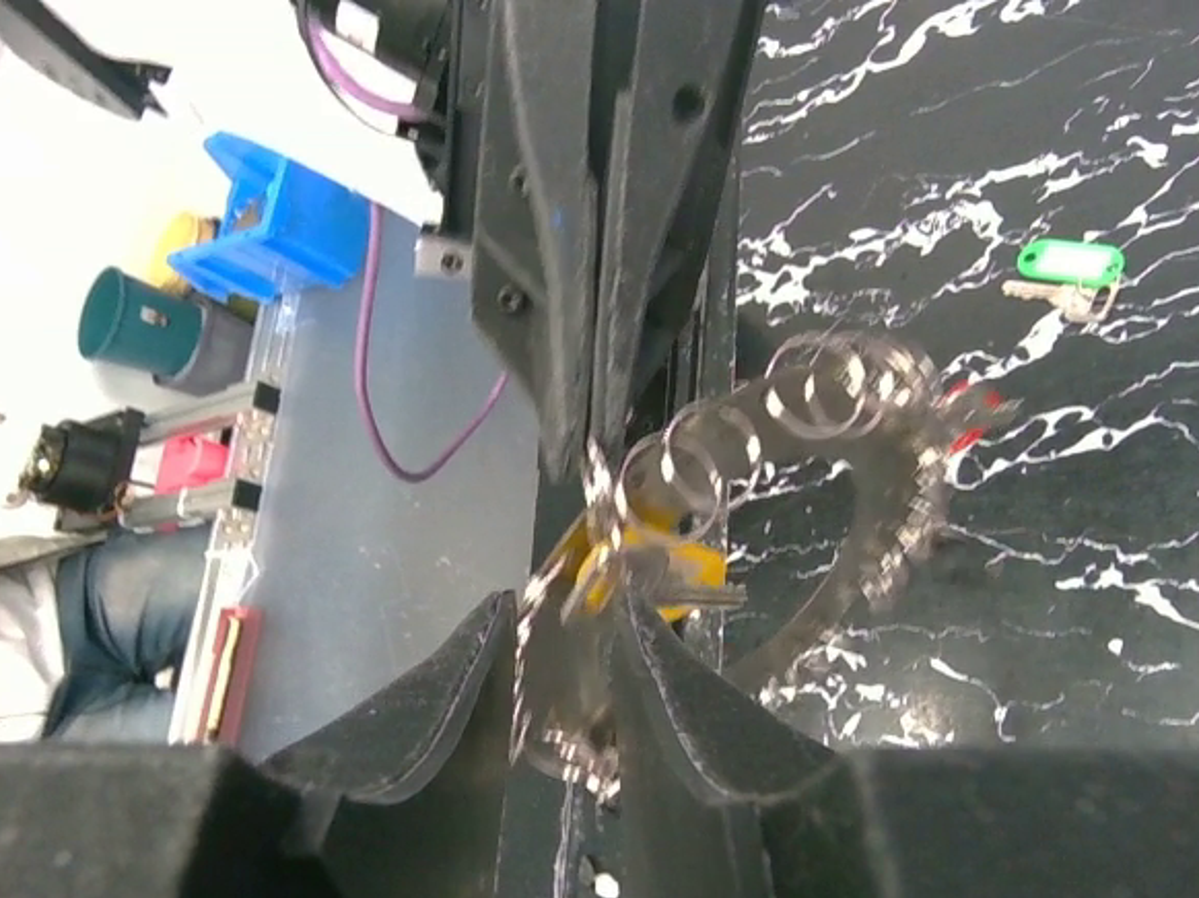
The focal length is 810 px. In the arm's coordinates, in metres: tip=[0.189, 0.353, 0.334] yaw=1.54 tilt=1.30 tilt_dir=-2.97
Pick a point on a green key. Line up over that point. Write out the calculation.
Green key: at (1072, 262)
Going straight down, the gripper lands at: (949, 737)
Offset right in the image: about 0.097 m
Offset up in the image: about 0.227 m
Image right, in the arm's axes = (cos(yaw), sin(yaw)) = (cos(1.54), sin(1.54)) = (0.031, 1.000)
Image up, in the arm's axes = (-sin(yaw), cos(yaw)) = (-1.000, 0.031)
Move = offset right * image right + offset up * image up = 0.097 * (0.031, 1.000) + 0.227 * (-1.000, 0.031) = (-0.224, 0.104) m
Goal = tip + move = (0.189, 0.353) + (-0.224, 0.104) = (-0.035, 0.457) m
Distance to move = sqrt((-0.224)^2 + 0.104^2) = 0.247 m
Lined up to begin with (within 0.02 m)? 0.247 >= 0.02, so no
